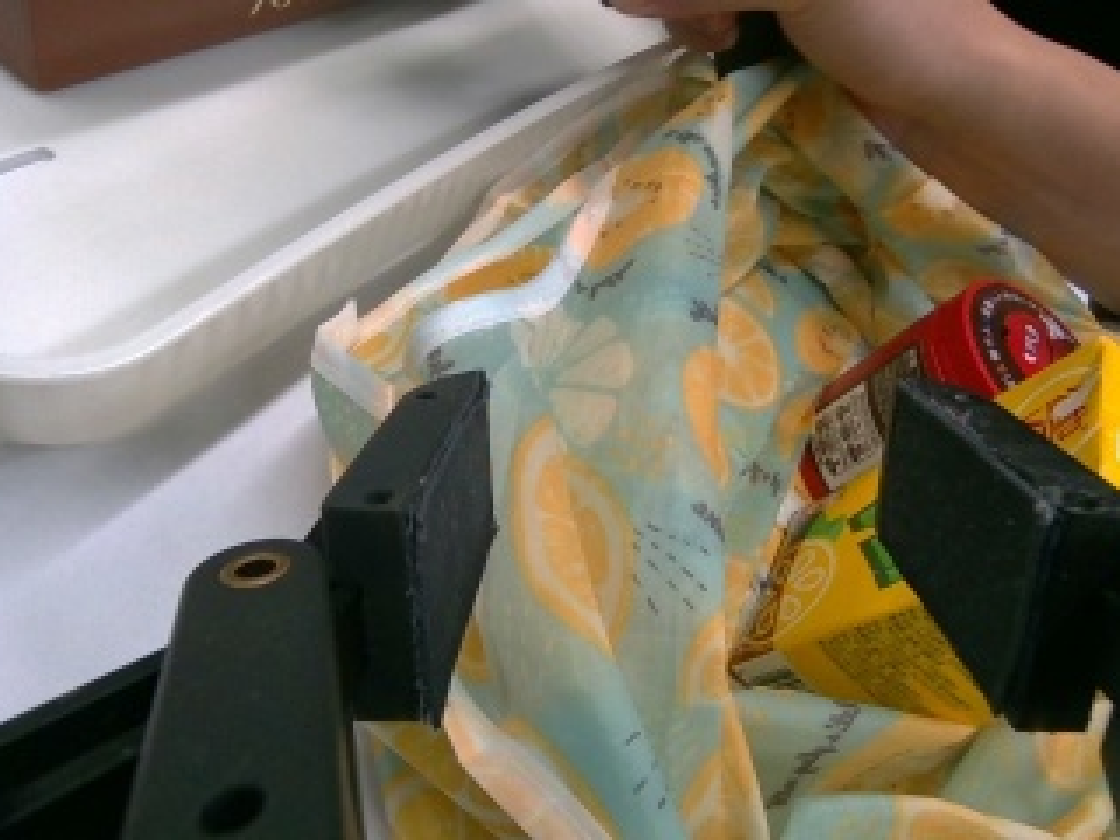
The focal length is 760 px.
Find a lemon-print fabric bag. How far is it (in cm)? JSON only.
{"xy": [610, 306], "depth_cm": 16.5}
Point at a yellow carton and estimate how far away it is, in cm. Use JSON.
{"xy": [1100, 400], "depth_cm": 15.5}
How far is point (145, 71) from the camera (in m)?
0.20
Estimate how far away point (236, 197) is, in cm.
20.1
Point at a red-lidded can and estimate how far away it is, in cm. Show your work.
Pixel: (992, 337)
Edge pixels: (806, 447), (1043, 305)
Span in pixels = √((1043 - 806)² + (447 - 305)²) = 276 px
Actual span ≈ 8.4 cm
Distance = focal length · actual span / span in pixels = 760 · 8.4 / 276 = 23.1 cm
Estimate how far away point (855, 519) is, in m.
0.21
